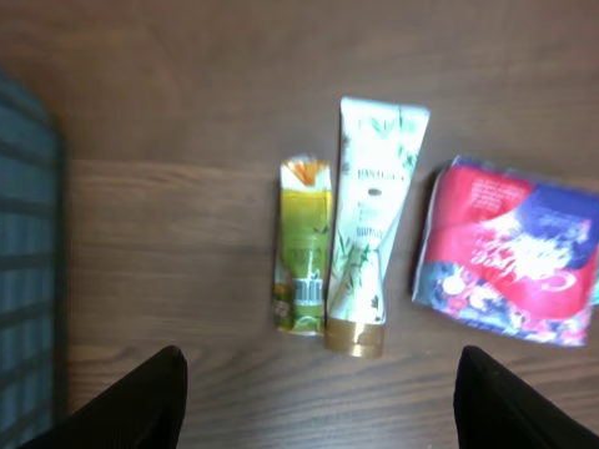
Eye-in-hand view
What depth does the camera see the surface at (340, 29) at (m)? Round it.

Approx. 0.37 metres

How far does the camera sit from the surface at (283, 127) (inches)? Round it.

Approx. 14 inches

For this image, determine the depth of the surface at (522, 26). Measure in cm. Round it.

Approx. 37 centimetres

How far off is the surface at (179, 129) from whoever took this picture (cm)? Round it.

Approx. 36 centimetres

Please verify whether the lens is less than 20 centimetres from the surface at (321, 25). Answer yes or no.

No

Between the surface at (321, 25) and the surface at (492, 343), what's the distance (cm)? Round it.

Approx. 32 centimetres

